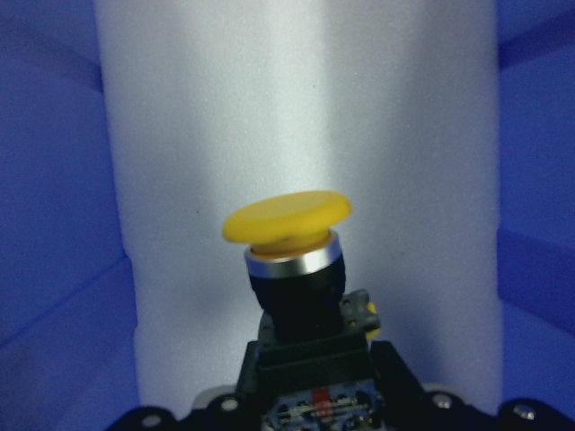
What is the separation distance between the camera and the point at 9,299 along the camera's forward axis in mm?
117

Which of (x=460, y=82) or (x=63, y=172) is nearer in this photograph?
(x=63, y=172)

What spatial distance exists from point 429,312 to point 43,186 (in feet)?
0.585

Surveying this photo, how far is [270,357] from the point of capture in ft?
0.423

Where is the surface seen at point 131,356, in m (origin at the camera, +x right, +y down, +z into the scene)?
(-0.076, 0.067, 0.200)

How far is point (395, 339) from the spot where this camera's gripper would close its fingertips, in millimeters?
67

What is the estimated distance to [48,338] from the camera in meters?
0.133

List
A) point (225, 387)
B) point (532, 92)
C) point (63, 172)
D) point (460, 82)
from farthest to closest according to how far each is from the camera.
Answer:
point (460, 82) → point (532, 92) → point (63, 172) → point (225, 387)

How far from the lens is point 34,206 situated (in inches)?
5.21

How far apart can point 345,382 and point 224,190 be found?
0.108 m

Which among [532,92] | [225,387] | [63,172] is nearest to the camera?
[225,387]

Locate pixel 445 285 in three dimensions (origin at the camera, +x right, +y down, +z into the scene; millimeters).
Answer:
(78, 35, 209)

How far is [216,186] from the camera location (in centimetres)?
19.7

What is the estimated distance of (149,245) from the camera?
198 millimetres

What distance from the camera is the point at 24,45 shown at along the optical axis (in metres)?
0.131

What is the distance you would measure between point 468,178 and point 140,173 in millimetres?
156

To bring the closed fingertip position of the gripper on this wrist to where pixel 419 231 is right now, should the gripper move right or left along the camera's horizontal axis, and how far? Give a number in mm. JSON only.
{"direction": "right", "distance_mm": 52}

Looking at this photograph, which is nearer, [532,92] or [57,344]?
[57,344]

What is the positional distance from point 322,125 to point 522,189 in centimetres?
9.5

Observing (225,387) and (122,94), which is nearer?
(225,387)

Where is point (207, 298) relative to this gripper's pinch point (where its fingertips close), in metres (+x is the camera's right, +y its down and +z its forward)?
(-0.051, -0.017, 0.043)

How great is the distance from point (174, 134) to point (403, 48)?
0.113 metres

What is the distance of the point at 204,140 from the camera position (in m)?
0.194

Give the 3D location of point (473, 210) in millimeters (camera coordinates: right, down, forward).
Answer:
(90, -2, 205)

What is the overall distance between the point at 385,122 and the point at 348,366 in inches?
4.66

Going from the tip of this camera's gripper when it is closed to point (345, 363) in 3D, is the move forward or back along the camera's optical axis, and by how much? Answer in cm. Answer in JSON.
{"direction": "back", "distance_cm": 3.3}

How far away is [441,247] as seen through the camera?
0.207 metres
